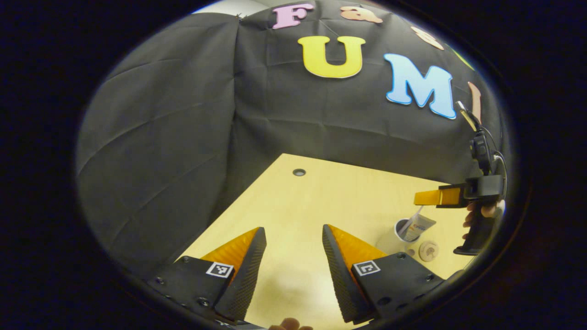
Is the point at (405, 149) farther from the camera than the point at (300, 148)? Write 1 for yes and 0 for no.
0
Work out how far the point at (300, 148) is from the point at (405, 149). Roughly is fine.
About 58 cm.
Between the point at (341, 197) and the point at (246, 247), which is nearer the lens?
the point at (246, 247)
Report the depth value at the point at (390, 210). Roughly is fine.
It's roughly 42 cm from the lens.
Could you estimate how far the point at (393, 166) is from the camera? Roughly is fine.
Depth: 63 cm.
